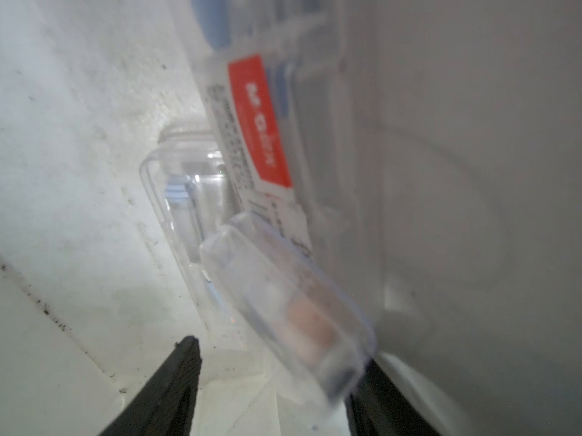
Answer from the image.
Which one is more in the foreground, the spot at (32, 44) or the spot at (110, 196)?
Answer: the spot at (32, 44)
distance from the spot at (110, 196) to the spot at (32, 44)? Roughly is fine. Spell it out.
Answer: two inches
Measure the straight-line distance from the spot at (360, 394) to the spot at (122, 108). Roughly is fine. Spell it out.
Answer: five inches
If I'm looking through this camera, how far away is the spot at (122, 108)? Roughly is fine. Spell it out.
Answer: three inches
